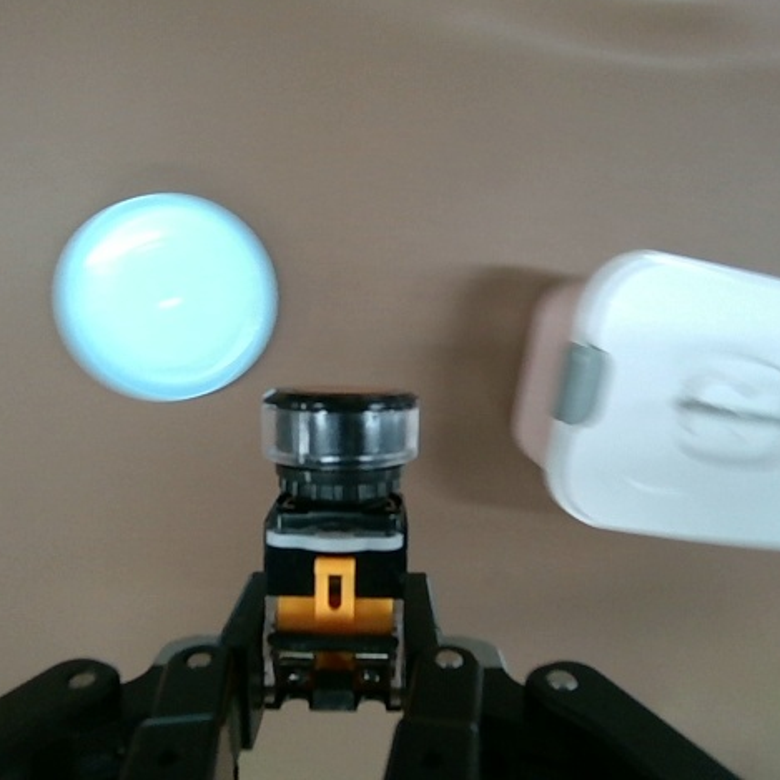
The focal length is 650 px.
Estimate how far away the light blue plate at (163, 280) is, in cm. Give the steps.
Real span ≈ 19.6 cm
Opposite edges: (54, 296), (276, 296)
Span in the image = 276 − 54 = 222 px
Distance = focal length × real span ÷ span in the image = 650 × 19.6 ÷ 222 = 57.4 cm
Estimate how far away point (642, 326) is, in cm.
53.3
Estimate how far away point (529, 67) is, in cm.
63.2
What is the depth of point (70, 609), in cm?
63.0
